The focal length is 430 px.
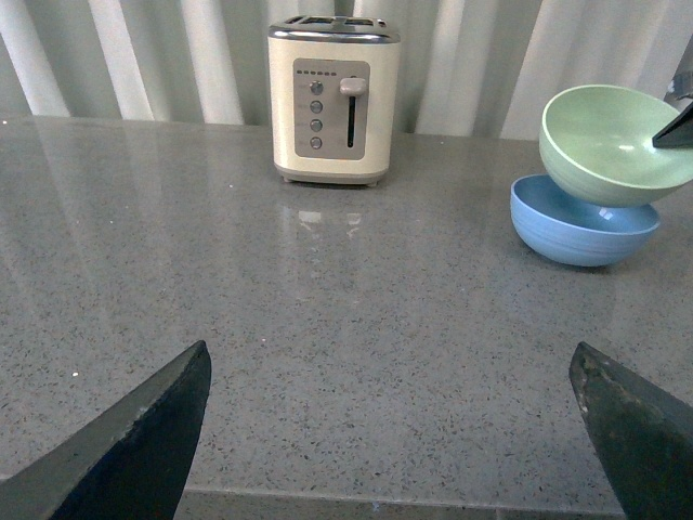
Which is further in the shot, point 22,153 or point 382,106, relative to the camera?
point 22,153

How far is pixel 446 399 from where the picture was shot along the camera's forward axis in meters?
0.27

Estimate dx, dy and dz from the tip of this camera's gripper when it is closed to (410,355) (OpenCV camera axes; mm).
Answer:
(37, 42, 203)

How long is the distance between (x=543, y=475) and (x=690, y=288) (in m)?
0.28

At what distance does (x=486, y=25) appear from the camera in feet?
2.23

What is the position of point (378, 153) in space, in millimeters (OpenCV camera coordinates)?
(39, -136, 521)

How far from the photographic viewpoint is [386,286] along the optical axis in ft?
1.24

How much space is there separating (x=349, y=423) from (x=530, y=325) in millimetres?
171

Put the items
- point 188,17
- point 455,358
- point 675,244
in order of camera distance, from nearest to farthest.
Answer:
point 455,358, point 675,244, point 188,17

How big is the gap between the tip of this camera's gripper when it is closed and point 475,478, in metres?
0.17

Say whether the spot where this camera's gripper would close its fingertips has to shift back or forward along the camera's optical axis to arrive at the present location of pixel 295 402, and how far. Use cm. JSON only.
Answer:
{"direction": "forward", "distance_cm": 16.5}

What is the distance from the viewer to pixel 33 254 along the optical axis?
404mm

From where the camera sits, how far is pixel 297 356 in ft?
0.98

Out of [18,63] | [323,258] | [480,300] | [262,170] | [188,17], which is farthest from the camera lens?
[18,63]

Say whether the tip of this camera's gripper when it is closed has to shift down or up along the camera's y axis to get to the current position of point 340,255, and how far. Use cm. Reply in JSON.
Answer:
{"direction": "up", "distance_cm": 3.2}

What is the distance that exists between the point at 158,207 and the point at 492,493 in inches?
17.54

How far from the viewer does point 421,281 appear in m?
0.39

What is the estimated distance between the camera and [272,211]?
1.635 ft

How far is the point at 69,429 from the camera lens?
0.24 m

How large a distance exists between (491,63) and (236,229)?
0.55 meters

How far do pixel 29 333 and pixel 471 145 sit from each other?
0.68m

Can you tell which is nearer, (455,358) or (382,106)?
(455,358)

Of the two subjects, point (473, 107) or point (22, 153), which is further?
point (473, 107)

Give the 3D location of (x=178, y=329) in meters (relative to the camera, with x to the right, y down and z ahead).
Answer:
(-0.125, 0.047, 0.320)

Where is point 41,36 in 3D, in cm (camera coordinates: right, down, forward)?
(-52.3, -39.5, 73.6)

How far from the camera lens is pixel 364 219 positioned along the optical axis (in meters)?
0.49

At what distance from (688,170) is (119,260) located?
509 millimetres
